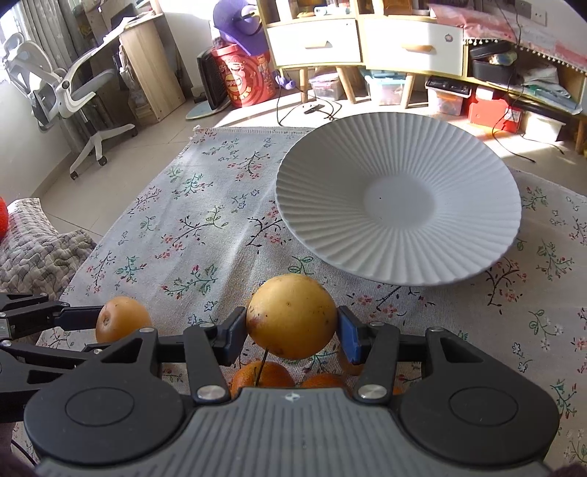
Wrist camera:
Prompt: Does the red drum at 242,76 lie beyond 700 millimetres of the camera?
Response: yes

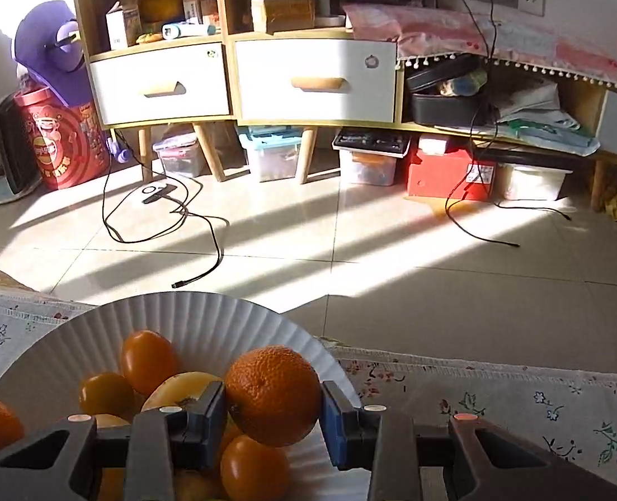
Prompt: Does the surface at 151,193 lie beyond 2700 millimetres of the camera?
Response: no

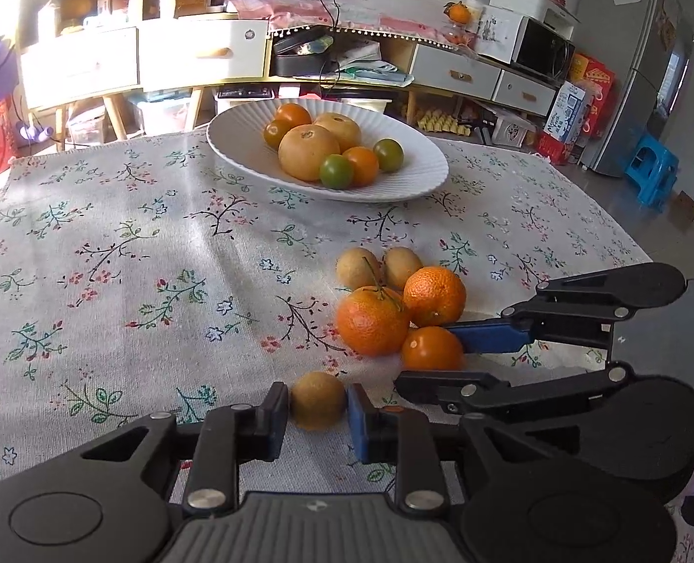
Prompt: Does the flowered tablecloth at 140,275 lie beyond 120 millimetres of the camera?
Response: yes

